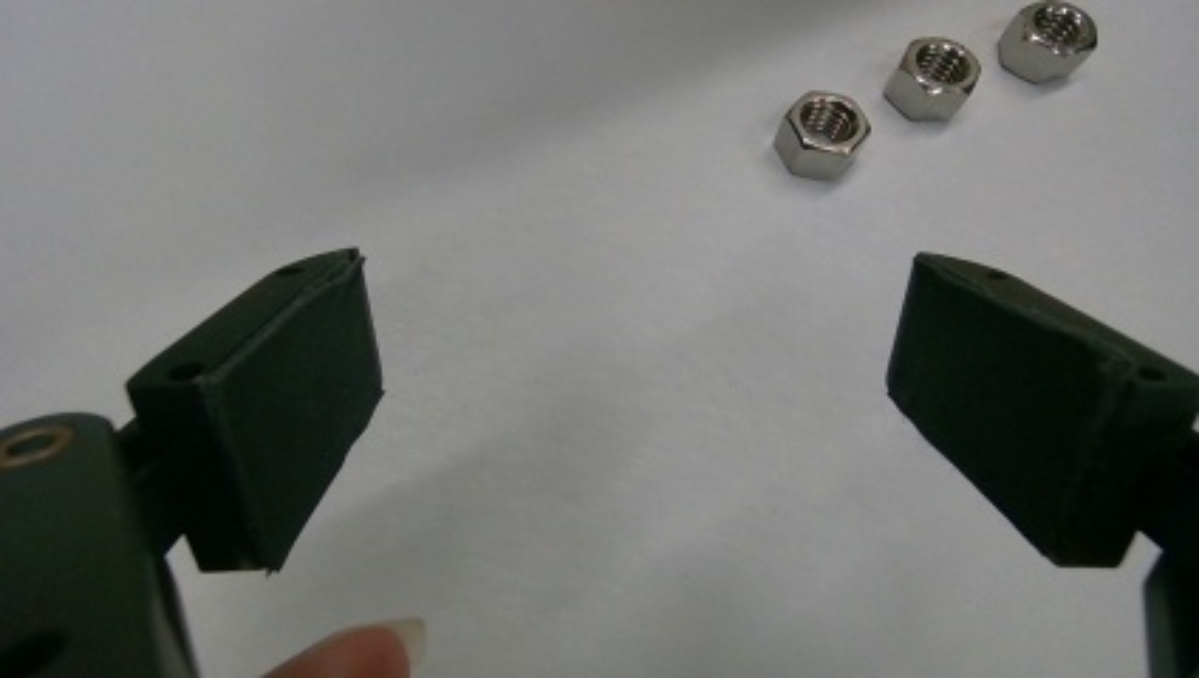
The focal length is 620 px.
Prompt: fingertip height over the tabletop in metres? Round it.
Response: about 0.04 metres

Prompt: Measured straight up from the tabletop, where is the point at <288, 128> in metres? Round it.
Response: about 0.00 metres

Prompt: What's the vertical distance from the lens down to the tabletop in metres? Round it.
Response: about 0.14 metres

